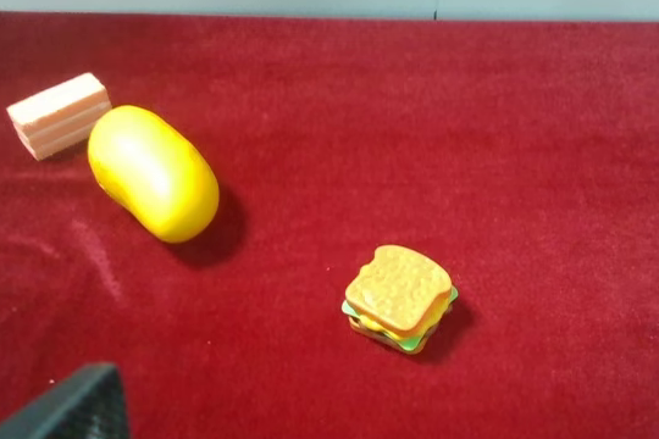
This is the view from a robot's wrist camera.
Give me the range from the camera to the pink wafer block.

Approx. 0.533 meters.

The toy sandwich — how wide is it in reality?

Approx. 0.057 meters.

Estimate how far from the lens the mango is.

Approx. 0.463 meters.

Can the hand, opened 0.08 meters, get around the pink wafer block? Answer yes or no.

Yes.

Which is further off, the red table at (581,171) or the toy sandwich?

The red table.

